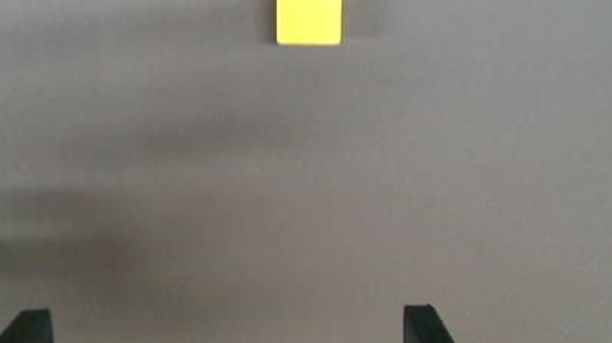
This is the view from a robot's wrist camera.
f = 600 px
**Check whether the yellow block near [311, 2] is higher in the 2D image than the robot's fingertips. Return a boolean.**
True.

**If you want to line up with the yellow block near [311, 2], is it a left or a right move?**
Right.

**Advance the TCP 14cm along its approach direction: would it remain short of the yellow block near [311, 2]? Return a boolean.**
True

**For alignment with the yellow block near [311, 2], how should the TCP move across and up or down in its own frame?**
4.7cm right / 10.1cm up.

